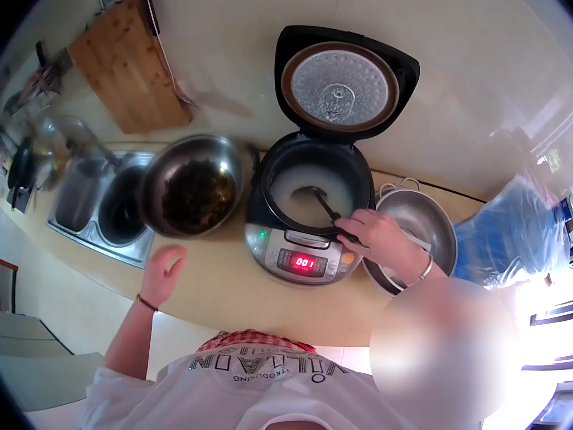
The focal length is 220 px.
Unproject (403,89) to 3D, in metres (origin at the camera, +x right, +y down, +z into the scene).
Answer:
(0.218, -0.239, 0.325)

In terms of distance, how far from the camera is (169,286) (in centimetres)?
34.0

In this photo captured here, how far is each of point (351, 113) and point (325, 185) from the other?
19.2cm

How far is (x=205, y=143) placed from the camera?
0.78 meters

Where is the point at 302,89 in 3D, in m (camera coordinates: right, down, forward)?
(0.029, -0.259, 0.405)

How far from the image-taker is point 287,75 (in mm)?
376

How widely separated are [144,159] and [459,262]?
1071mm

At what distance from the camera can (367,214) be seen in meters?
0.33

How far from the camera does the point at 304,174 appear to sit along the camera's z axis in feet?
1.75

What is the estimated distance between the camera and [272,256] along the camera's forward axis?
383mm

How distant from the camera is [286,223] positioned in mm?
418

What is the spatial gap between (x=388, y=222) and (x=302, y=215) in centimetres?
26.3

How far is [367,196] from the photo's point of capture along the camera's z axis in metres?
0.45

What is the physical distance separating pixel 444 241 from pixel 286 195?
0.50 meters

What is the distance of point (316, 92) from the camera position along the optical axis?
40.4 cm

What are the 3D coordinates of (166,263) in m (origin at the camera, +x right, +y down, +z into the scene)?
(-0.217, 0.087, 0.350)
